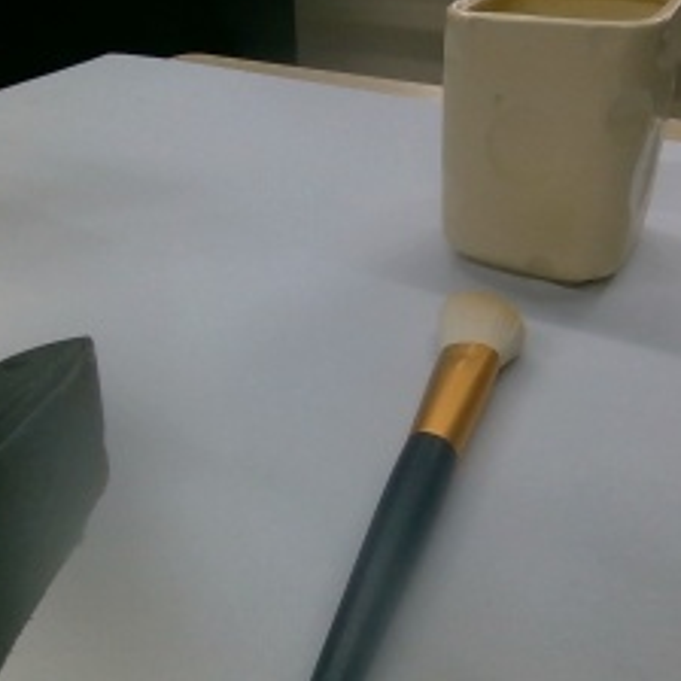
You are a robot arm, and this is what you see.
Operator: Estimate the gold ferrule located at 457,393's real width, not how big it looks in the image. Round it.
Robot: 2 cm
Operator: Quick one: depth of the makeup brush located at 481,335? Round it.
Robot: 23 cm
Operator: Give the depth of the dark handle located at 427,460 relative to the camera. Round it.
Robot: 19 cm
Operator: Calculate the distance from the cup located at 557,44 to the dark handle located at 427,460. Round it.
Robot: 15 cm
